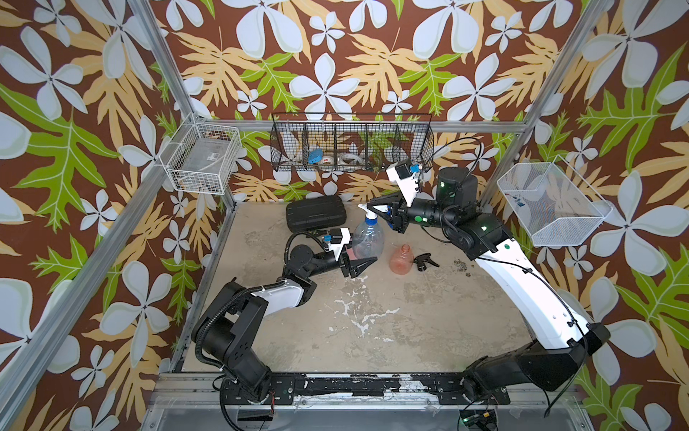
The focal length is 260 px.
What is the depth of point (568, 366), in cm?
39.2
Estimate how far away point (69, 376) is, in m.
0.519
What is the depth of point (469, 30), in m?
0.744
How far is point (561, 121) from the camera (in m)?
0.819
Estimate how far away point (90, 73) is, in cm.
57.0
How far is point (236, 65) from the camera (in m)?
0.813
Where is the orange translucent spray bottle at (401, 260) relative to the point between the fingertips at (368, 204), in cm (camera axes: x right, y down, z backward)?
16.6, 17.9, -39.4
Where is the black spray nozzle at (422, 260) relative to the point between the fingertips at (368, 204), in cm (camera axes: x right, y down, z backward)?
24.9, 17.8, -40.1
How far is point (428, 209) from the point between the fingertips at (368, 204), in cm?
14.5
